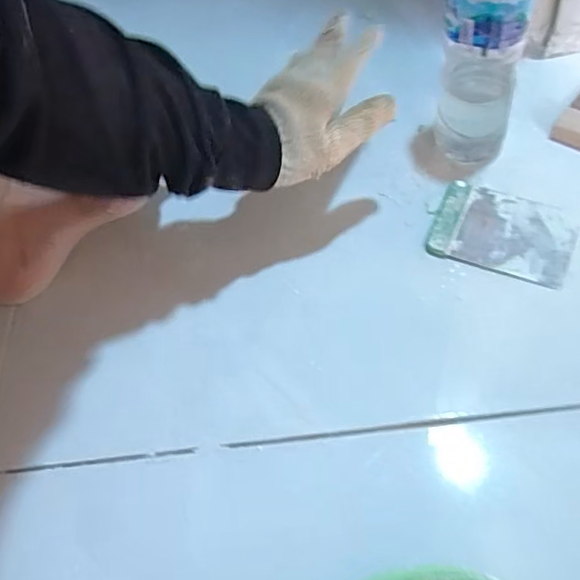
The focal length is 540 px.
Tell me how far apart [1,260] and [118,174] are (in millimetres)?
199

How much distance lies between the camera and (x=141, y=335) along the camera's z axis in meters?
0.466

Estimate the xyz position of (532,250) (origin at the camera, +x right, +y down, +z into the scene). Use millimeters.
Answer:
(197, -32, 437)

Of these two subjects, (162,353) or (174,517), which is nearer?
(174,517)

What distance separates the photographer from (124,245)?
1.662 feet

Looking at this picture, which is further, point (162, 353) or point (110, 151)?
point (162, 353)

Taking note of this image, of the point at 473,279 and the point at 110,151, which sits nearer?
the point at 110,151

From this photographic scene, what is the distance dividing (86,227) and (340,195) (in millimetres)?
228

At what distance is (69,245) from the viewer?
1.535 ft

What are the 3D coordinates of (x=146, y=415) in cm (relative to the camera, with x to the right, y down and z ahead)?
(-11.3, 9.9, 42.9)

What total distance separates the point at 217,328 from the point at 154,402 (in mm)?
77

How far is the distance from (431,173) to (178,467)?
0.334 m

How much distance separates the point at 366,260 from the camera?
0.465 meters

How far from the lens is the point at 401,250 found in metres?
0.463

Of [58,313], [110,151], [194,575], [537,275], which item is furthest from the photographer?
[58,313]

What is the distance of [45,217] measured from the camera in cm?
44.4

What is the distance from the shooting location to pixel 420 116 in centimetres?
53.8

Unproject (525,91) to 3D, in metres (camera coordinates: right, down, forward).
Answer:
(0.237, -0.200, 0.538)

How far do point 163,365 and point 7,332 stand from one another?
15.9 centimetres

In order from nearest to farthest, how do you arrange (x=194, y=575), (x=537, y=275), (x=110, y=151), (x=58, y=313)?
(x=110, y=151), (x=194, y=575), (x=537, y=275), (x=58, y=313)

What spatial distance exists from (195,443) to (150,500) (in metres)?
0.050

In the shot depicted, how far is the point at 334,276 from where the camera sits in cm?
46.4

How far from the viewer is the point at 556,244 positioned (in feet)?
1.434
